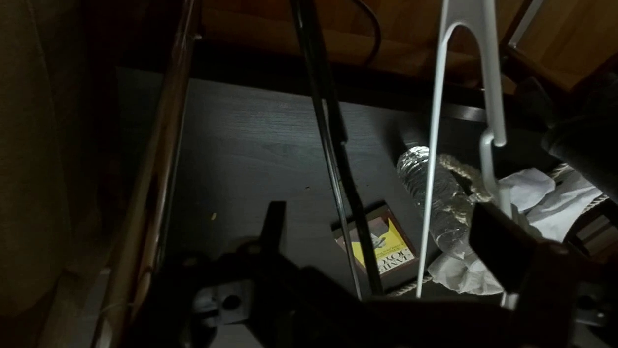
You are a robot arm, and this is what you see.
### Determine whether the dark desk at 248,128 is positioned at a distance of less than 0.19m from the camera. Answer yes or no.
no

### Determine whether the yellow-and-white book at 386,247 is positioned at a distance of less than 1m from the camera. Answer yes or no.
yes

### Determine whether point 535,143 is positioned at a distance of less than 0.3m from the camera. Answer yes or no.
no

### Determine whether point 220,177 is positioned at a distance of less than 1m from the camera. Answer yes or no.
yes

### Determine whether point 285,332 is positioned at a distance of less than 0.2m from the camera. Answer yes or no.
yes

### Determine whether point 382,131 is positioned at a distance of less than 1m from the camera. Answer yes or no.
yes

